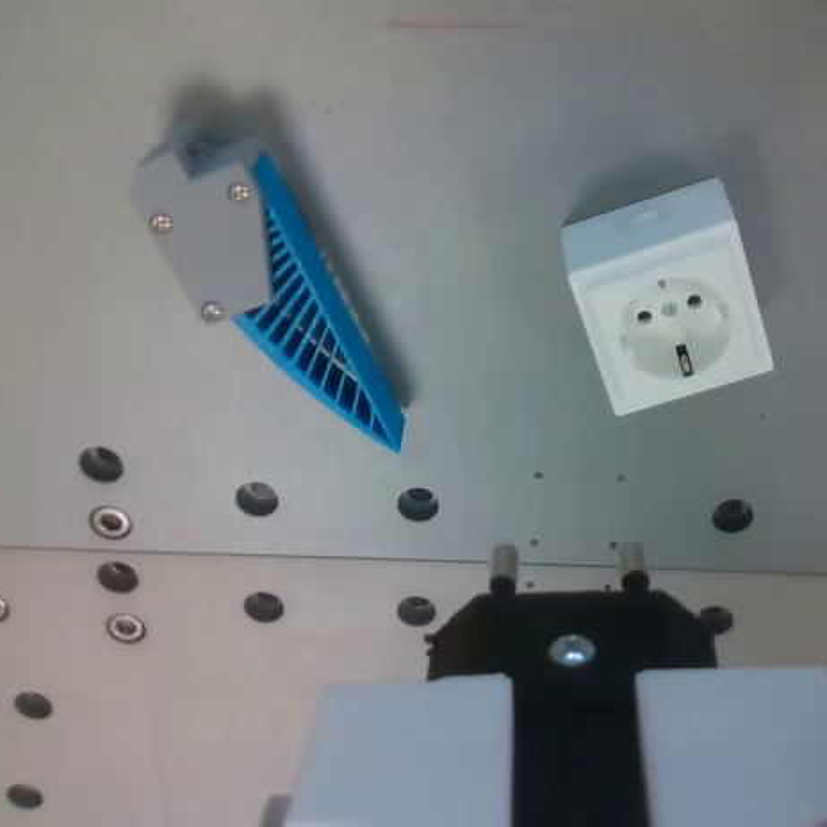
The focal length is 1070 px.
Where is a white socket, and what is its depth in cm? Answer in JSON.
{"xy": [656, 266], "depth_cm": 36.9}
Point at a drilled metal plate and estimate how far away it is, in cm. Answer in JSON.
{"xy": [446, 118], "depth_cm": 39.1}
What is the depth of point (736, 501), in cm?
47.6
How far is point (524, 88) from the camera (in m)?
0.387
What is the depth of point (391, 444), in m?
0.422
